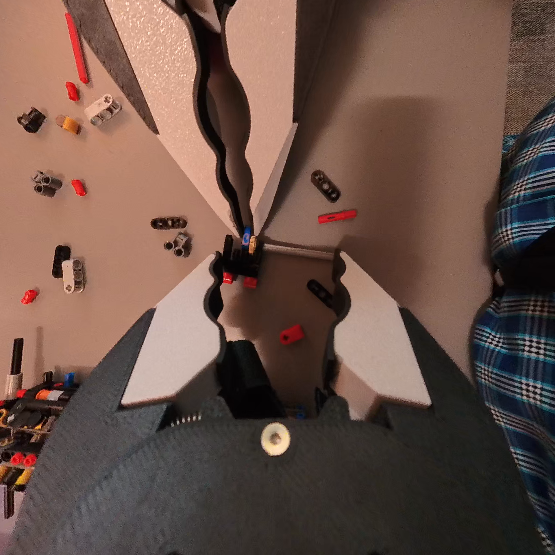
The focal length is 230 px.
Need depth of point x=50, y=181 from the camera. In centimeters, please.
About 16.0 cm
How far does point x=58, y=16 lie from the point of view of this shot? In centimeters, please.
About 16.5 cm
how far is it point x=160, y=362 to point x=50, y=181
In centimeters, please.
About 17.6 cm
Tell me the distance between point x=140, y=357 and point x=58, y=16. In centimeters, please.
About 25.6 cm
